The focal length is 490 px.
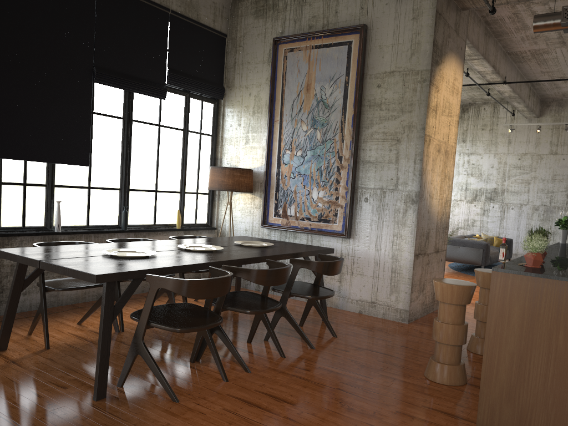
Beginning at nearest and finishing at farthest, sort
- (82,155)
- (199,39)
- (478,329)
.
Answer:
(478,329), (82,155), (199,39)

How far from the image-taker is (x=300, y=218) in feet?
25.7

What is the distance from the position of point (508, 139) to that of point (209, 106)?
11.8 m

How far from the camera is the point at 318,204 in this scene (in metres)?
7.64

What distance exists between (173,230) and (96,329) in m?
2.65

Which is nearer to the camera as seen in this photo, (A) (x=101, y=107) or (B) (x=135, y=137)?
(A) (x=101, y=107)

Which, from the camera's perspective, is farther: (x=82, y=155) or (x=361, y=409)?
(x=82, y=155)

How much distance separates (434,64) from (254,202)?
3.57m

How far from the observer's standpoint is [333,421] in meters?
3.78

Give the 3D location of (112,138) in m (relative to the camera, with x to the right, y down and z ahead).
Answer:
(-2.47, -1.30, 7.10)

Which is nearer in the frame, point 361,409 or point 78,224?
point 361,409

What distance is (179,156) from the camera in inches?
322

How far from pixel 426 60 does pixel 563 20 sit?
192 centimetres

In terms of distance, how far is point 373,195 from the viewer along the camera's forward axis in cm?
717

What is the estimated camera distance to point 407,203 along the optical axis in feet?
22.5

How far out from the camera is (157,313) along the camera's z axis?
14.0 feet

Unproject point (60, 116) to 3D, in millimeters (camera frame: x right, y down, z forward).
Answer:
(-2878, -1445, 6338)

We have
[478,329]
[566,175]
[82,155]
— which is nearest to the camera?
[478,329]

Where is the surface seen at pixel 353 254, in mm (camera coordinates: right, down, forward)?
(1036, 390, 7378)

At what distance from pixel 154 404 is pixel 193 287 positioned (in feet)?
3.16

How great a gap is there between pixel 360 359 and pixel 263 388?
53.9 inches

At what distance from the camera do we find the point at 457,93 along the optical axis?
7721 mm

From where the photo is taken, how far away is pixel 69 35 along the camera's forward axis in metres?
6.32
